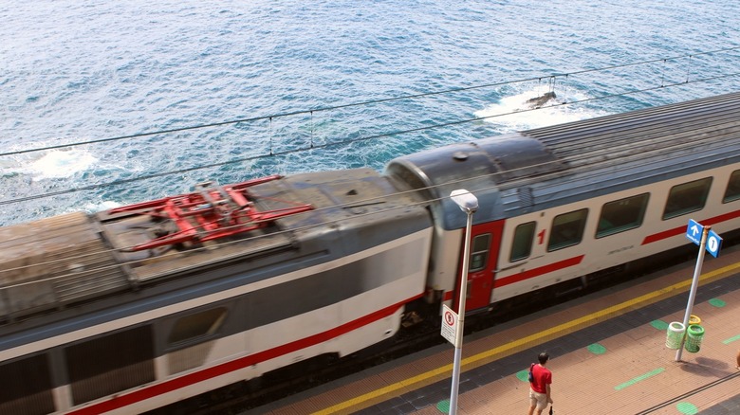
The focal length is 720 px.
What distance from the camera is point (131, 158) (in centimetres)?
3744

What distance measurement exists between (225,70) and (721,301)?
38.2 m

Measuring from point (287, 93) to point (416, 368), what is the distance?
3255cm

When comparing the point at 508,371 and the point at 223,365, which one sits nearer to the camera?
the point at 223,365

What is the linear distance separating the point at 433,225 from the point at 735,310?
818 centimetres

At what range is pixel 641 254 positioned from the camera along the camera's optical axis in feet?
58.0

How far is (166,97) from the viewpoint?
4447 centimetres

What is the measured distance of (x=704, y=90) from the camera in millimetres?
48688

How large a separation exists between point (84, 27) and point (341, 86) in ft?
79.3

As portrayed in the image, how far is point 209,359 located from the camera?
1231 cm

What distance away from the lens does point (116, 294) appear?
11.0 m

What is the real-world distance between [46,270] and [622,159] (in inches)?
482

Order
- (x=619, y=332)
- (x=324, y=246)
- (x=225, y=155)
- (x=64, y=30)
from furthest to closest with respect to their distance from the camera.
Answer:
(x=64, y=30)
(x=225, y=155)
(x=619, y=332)
(x=324, y=246)

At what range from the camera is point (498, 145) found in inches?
633

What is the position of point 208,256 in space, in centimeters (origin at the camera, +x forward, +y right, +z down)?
(1190, -268, 81)

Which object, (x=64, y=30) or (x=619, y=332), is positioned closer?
(x=619, y=332)

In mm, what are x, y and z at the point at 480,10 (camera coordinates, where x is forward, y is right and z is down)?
(65500, 10083, -17958)

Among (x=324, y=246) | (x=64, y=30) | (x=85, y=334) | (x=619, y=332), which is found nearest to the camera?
(x=85, y=334)

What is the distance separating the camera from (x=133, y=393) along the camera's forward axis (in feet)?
38.5

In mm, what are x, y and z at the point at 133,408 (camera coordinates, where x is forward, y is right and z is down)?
(11906, -3925, 3343)

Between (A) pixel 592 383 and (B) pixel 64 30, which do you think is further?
(B) pixel 64 30

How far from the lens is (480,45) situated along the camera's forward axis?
184 feet

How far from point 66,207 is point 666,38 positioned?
48.8 m
